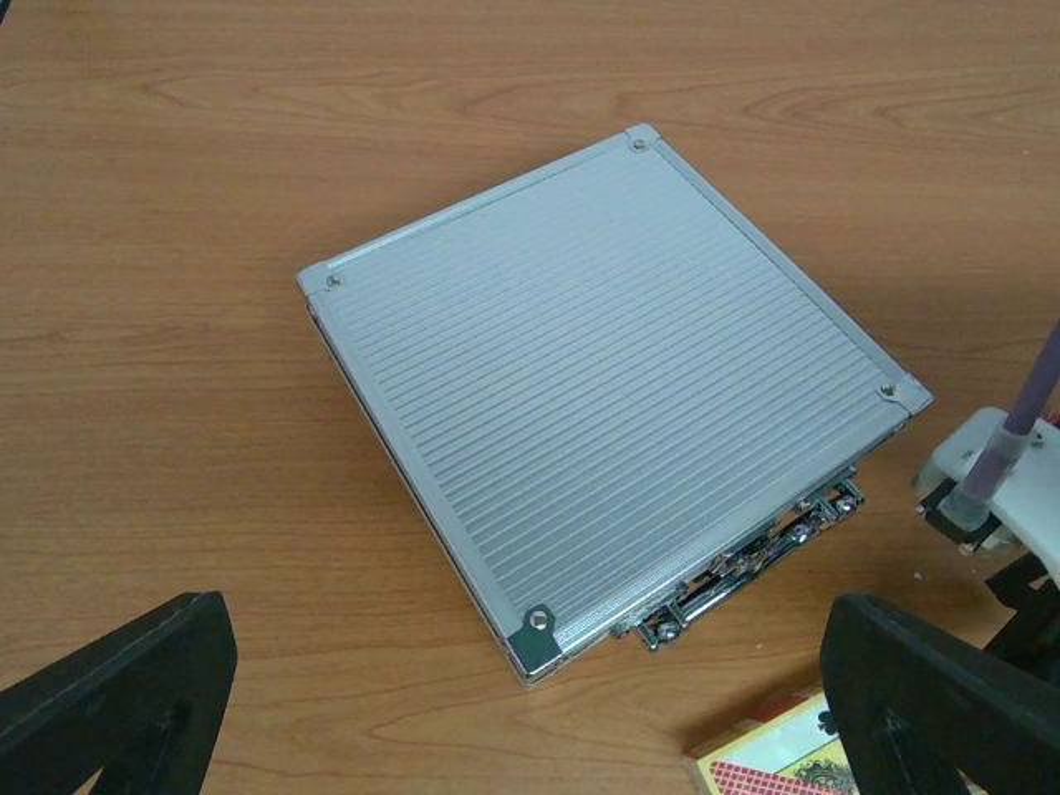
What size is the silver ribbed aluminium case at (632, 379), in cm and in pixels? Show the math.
Physical span ≈ 21.3 cm
Opposite edges: (516, 179), (749, 578)
Span in the image = √((749 - 516)² + (578 - 179)²) = 462 px
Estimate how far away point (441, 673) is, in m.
0.29
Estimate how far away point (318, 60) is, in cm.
43.5
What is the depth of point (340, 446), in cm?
33.1
